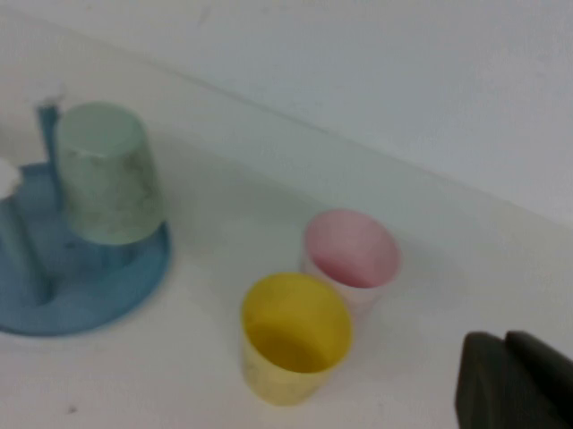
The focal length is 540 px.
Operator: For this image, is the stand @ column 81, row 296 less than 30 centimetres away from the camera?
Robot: Nope
